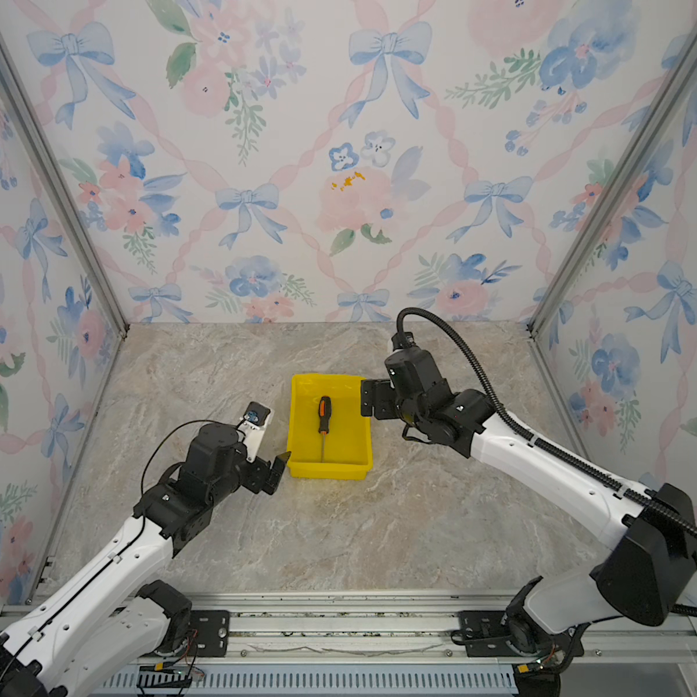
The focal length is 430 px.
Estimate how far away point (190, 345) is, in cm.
117.9
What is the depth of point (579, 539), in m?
0.858
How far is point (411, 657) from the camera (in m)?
0.741
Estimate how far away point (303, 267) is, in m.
1.115
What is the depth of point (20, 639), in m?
0.420
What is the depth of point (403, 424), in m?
1.025
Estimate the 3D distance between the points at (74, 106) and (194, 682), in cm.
105.3
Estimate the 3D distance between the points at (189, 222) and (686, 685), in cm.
128.8
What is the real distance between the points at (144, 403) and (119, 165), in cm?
53.5
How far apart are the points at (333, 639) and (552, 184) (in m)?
1.015
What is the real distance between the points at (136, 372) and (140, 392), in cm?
7.4
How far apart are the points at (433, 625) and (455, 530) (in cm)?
18.3
